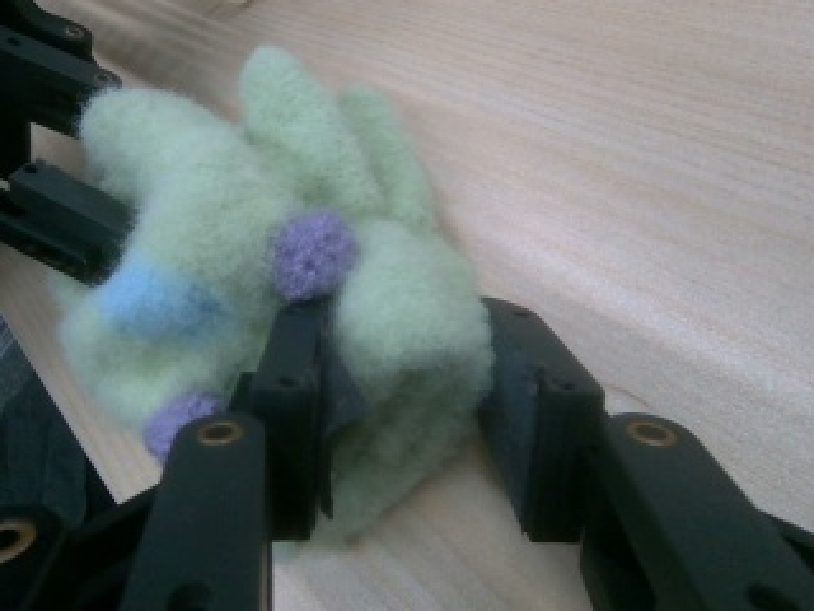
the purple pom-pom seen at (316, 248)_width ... 1.3cm.
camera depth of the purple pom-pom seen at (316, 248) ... 8.9cm.
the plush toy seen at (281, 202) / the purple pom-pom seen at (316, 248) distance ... 1.1cm.
